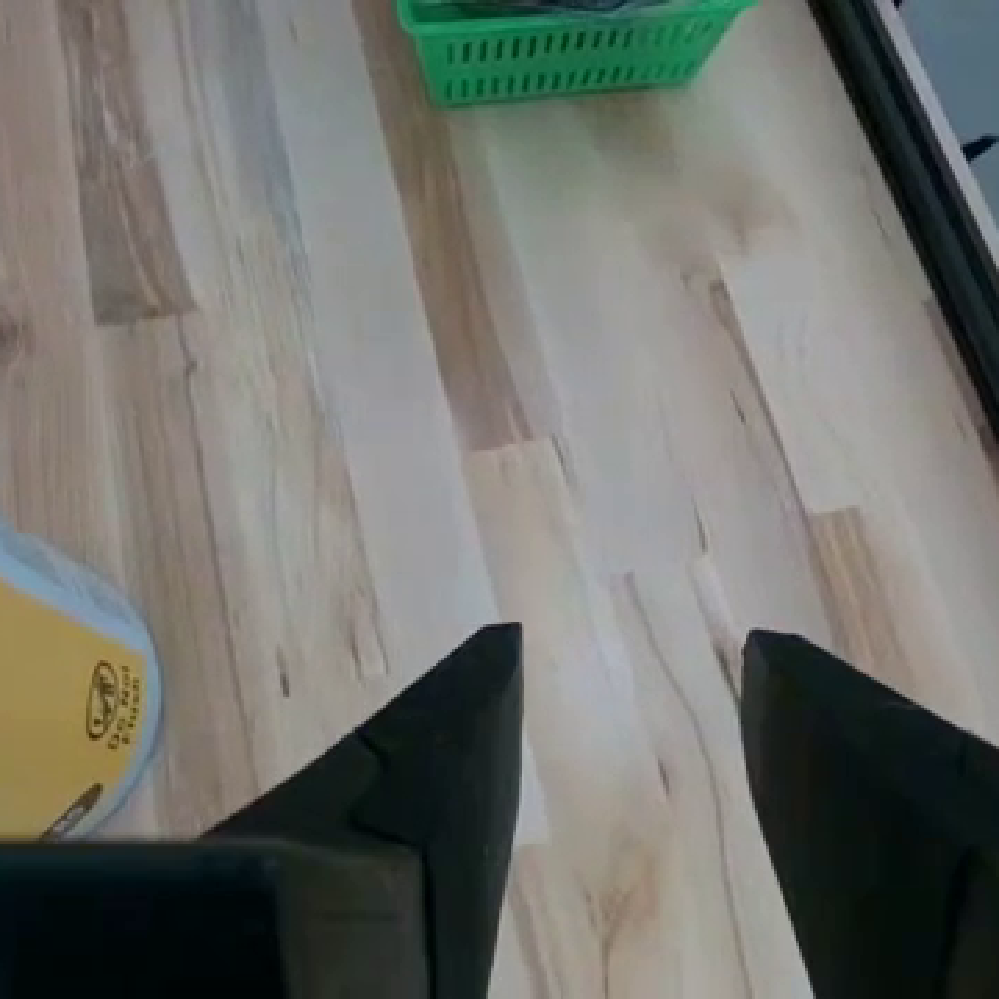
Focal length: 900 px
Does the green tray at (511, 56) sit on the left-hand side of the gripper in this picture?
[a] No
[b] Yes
b
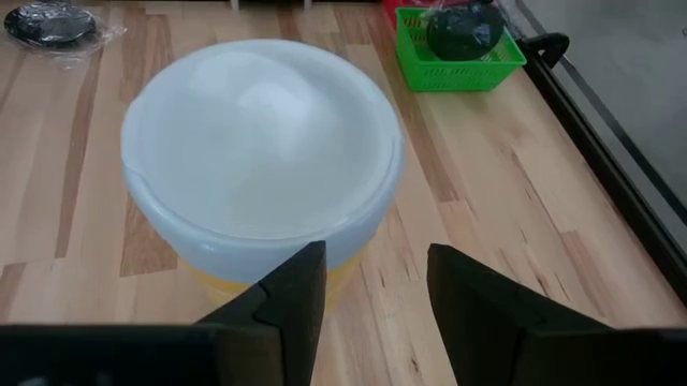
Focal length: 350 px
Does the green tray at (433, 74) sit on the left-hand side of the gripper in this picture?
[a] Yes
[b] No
b
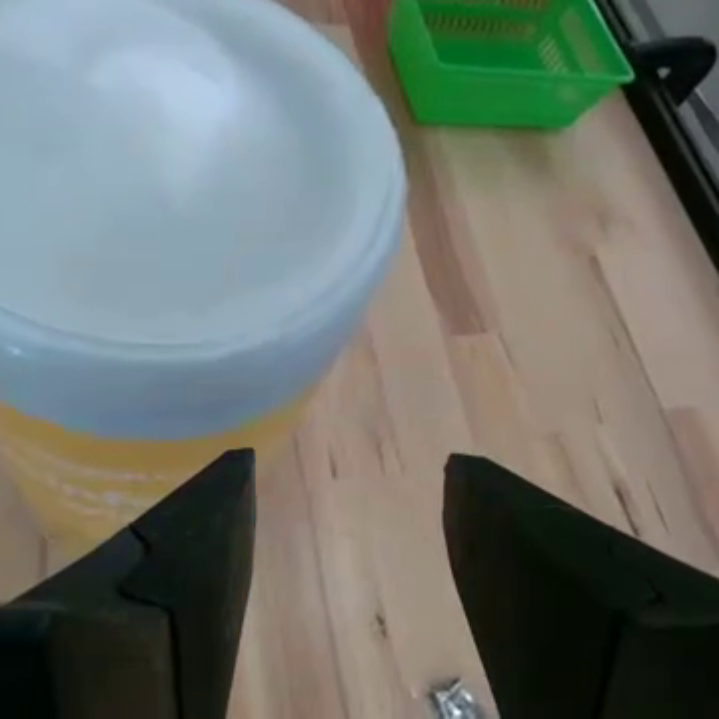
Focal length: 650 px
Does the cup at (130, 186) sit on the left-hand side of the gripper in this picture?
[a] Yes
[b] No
a
